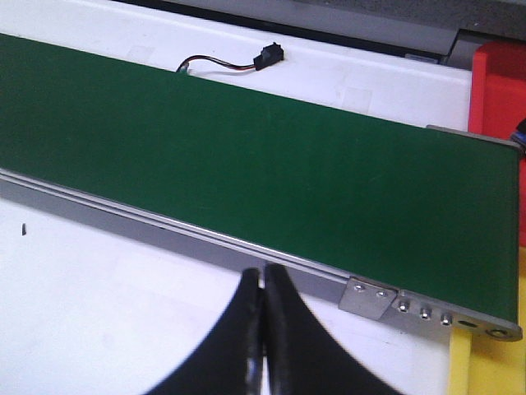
**What about the black plug at column 271, row 55, within 56 centimetres of the jaw tips?**
Yes.

